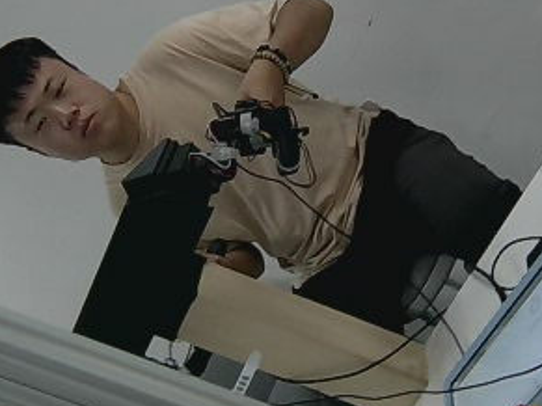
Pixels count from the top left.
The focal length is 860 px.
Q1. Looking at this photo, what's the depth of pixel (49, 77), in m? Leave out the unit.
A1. 1.58

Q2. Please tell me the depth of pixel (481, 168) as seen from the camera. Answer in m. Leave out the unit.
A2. 1.47

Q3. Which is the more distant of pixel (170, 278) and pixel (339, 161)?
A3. pixel (339, 161)

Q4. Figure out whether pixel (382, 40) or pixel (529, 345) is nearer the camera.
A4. pixel (529, 345)

